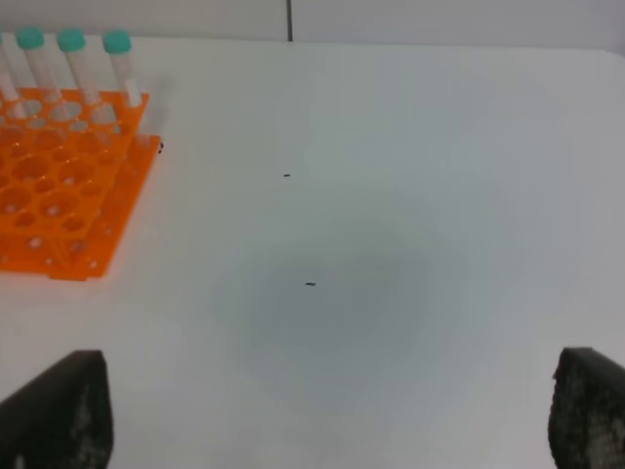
What's the front-to-back distance from the rack @ <53, 201> to pixel <247, 13>, relative to the camera (centimeters)? Number only.
=> 20.3
What distance separates the rack @ <53, 201> from pixel <384, 45> (centimeters)? Number only.
=> 38.6
Which one is more distant from the lens: pixel <249, 44> or pixel <347, 232>?
=> pixel <249, 44>
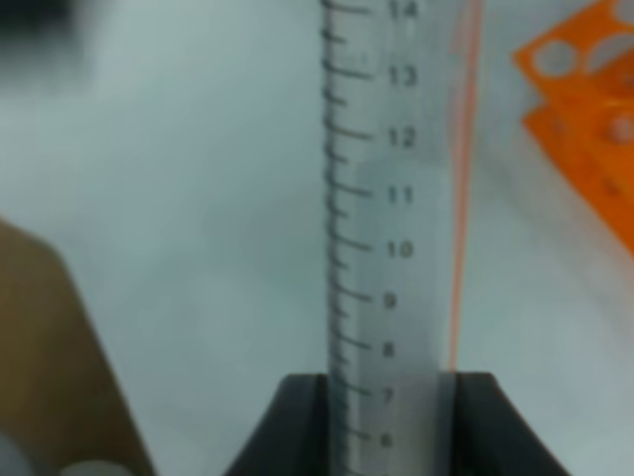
What's the front-to-back distance from pixel <539, 388> to pixel <126, 110>, relative to the camera (centimeters)? Number only.
=> 9.5
What distance separates pixel <128, 205> from the tube @ <395, 156> (centimeters)? Number only.
=> 32.7
Which one is more distant from the lens: pixel <87, 312> or the tube @ <395, 156>?
=> pixel <87, 312>
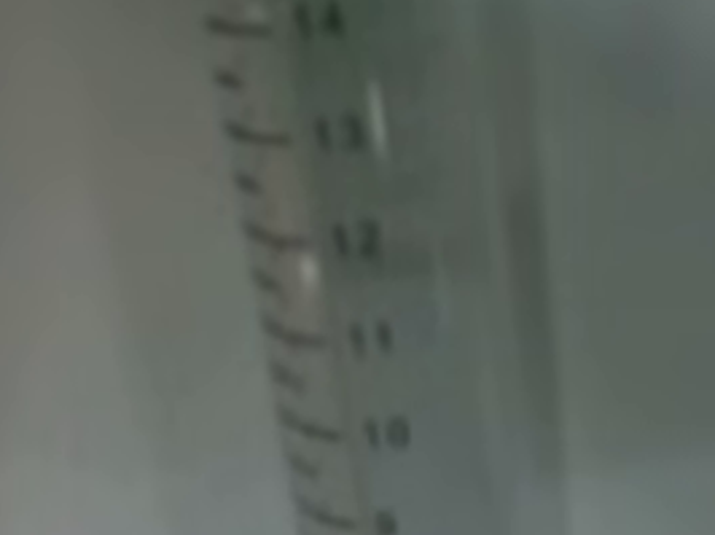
What distance separates pixel <525, 350> from pixel <9, 1> (centimeters)? Number only.
=> 4.1
